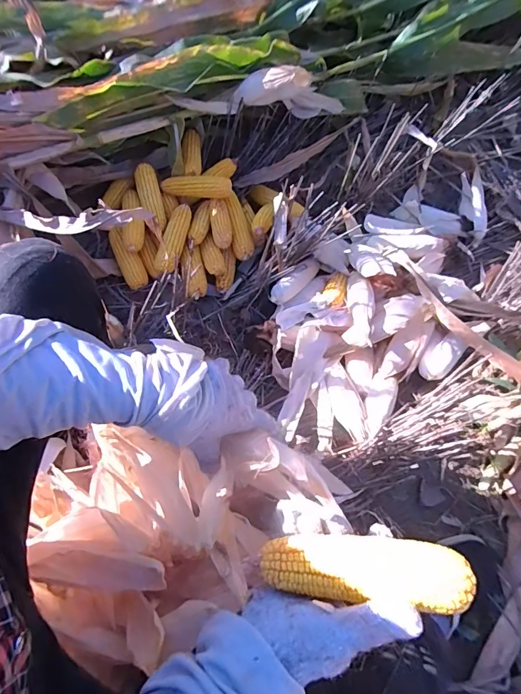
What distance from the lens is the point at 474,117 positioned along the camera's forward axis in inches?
48.24

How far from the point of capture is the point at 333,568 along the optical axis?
1.206ft

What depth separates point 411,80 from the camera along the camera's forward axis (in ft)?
3.673

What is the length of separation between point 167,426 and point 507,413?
2.175 feet

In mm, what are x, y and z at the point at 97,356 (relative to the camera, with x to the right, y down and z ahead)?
(-166, 7, 391)

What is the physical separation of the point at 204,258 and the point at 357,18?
83.3cm

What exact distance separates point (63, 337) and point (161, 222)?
569 mm

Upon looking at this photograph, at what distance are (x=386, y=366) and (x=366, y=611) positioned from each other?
0.607 meters

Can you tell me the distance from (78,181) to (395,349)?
0.798 meters

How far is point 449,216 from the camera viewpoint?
1.101 metres

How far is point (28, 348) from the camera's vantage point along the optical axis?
360mm

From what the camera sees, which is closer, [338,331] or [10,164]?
[10,164]

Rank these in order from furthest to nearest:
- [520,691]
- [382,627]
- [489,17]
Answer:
1. [489,17]
2. [520,691]
3. [382,627]

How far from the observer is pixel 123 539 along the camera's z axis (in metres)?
0.586

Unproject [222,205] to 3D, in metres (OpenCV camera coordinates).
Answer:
(-0.095, -0.343, 0.911)

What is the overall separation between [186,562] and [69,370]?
38.3 centimetres

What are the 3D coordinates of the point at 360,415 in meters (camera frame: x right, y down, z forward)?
(0.197, 0.132, 0.846)

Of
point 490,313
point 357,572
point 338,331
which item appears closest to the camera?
point 357,572

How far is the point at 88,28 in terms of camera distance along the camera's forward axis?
0.789m

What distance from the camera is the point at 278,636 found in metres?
0.343

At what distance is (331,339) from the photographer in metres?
0.918

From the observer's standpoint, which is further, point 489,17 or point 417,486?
point 489,17
